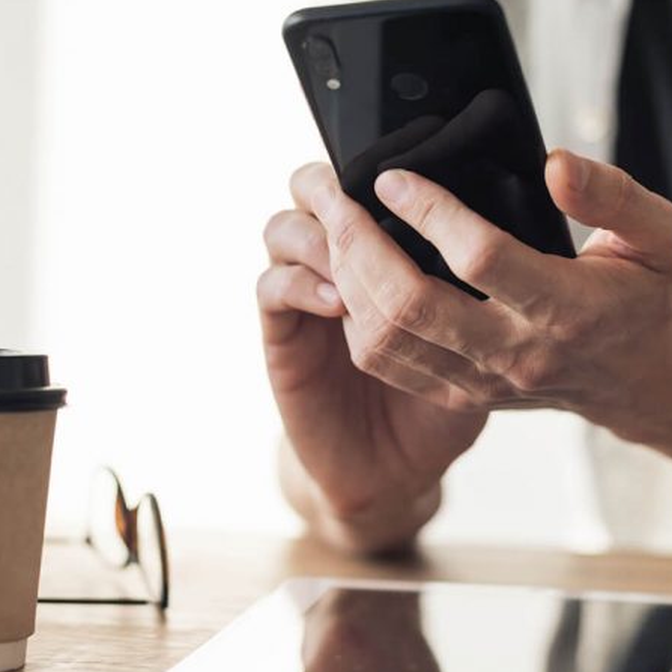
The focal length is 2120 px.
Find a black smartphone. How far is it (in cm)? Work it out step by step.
Position in the image: (429, 112)
Opposite edges: (326, 6), (570, 256)
Apparent size = √((570 - 326)² + (256 - 6)²) = 349 px
True size ≈ 13.4 cm
Distance = focal length · true size / apparent size = 2120 · 13.4 / 349 = 81.4 cm
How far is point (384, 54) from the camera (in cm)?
80.5
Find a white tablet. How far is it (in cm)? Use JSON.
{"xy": [520, 662], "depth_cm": 69.7}
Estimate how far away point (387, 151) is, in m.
0.833
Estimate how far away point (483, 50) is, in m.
0.782
